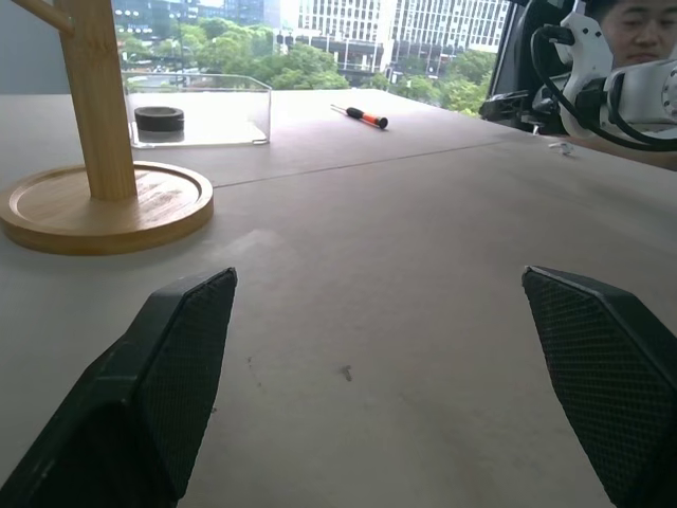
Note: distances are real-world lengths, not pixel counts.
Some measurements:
(1) Tell me how far it is between pixel (204, 377) and pixel (287, 338). A rough figure will do. Tell me briefly.
Solution: The distance is about 12cm.
(2) Give the pixel coordinates of a person.
Solution: (635, 25)
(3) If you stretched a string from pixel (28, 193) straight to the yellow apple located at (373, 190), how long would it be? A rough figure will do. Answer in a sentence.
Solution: I don't see the yellow apple anywhere in the frame.
(4) For this image, determine the depth of pixel (164, 158). A rough figure will do. Tell me briefly.
Solution: Roughly 39cm from the viewpoint.
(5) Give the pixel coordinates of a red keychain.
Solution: This image doesn't seem to have a red keychain in it.
